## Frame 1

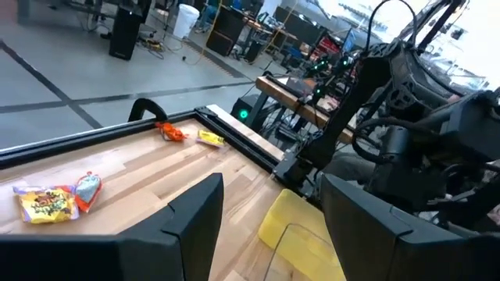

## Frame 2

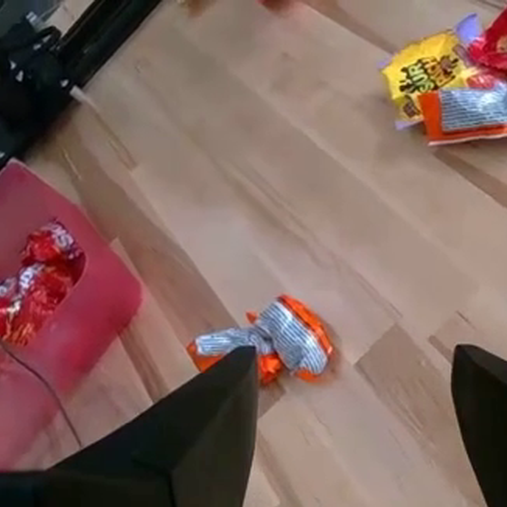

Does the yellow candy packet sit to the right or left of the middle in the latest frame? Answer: Right
